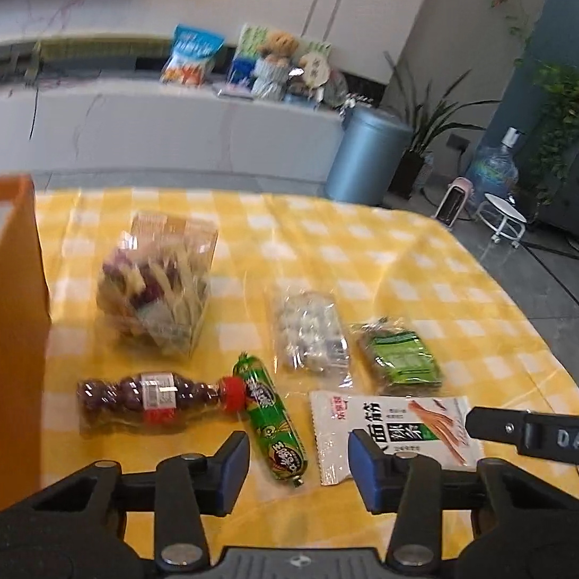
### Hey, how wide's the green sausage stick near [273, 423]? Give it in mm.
~22 millimeters.

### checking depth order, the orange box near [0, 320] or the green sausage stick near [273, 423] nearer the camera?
The orange box.

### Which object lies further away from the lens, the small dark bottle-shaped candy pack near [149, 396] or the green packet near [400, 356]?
The green packet.

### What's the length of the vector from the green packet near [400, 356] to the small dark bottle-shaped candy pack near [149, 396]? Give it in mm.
~185 millimeters.

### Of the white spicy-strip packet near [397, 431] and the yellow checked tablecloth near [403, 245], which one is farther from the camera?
The yellow checked tablecloth.

